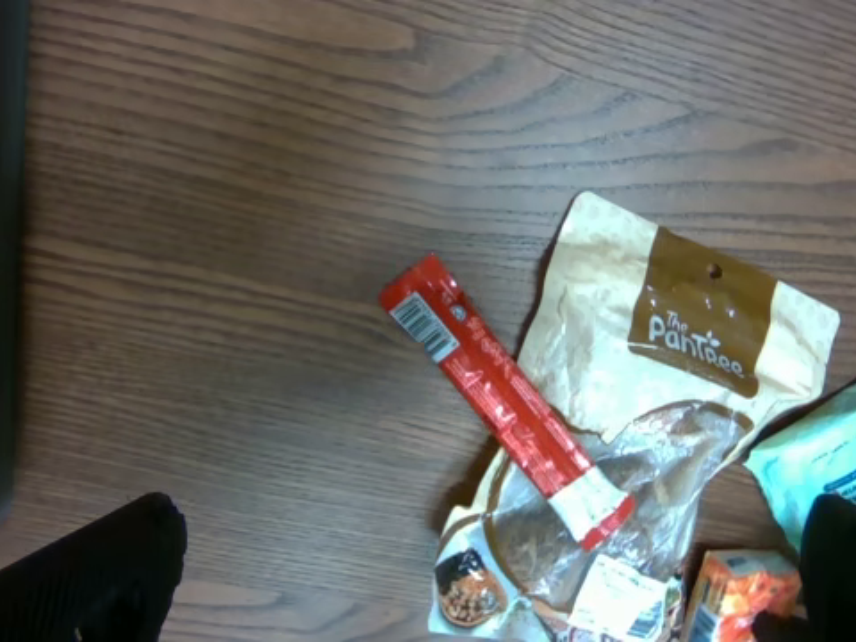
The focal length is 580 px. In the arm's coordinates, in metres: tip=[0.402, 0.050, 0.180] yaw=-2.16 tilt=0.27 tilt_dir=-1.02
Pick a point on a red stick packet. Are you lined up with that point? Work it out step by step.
Red stick packet: at (423, 300)
Spot straight below the gripper: (438, 316)
Offset right in the picture: about -0.007 m
Offset up in the picture: about 0.007 m
Picture right, in the arm's axes = (cos(yaw), sin(yaw)) = (cos(-2.16), sin(-2.16)) = (-0.556, -0.831)
Picture up, in the arm's axes = (-sin(yaw), cos(yaw)) = (0.831, -0.556)
Move = offset right * picture right + offset up * picture up = -0.007 * (-0.556, -0.831) + 0.007 * (0.831, -0.556) = (0.010, 0.002) m
Target = tip + move = (0.402, 0.050) + (0.010, 0.002) = (0.412, 0.052) m
Distance to move = sqrt(0.010^2 + 0.002^2) = 0.010 m
Lined up (within 0.02 m)? 0.010 < 0.02, so yes
